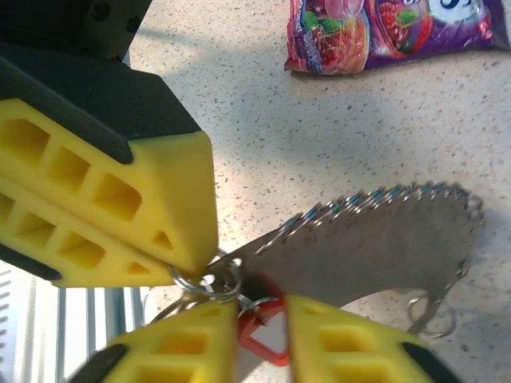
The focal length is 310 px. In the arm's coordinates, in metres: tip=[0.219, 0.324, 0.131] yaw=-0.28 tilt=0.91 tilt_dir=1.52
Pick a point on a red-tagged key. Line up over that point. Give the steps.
Red-tagged key: pixel (265, 341)
Where the gripper would land: (261, 310)
Error right in the image ≈ -0.002 m
Error up in the image ≈ -0.008 m
Image right, in the arm's axes = (cos(yaw), sin(yaw)) = (cos(-0.28), sin(-0.28)) = (0.961, -0.276)
Image up, in the arm's axes = (-sin(yaw), cos(yaw)) = (0.276, 0.961)
Move = error right · image right + error up · image up = -0.002 · (0.961, -0.276) + (-0.008) · (0.276, 0.961) = (-0.004, -0.007) m
Goal = tip + move = (0.219, 0.324) + (-0.004, -0.007) = (0.215, 0.317) m
Distance to move = √((-0.004)² + (-0.007)²) = 0.008 m
Lined up before the move (within 0.02 m)? 0.008 < 0.02, so yes
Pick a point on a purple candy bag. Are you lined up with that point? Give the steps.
Purple candy bag: pixel (336, 36)
Where the gripper would land: (261, 310)
Error right in the image ≈ 0.038 m
Error up in the image ≈ 0.209 m
Image right, in the arm's axes = (cos(yaw), sin(yaw)) = (cos(-0.28), sin(-0.28)) = (0.961, -0.276)
Image up, in the arm's axes = (-sin(yaw), cos(yaw)) = (0.276, 0.961)
Move = error right · image right + error up · image up = 0.038 · (0.961, -0.276) + 0.209 · (0.276, 0.961) = (0.094, 0.190) m
Goal = tip + move = (0.219, 0.324) + (0.094, 0.190) = (0.313, 0.514) m
Distance to move = √(0.094² + 0.190²) = 0.212 m
Lined up (within 0.02 m)? 0.212 ≥ 0.02, so no
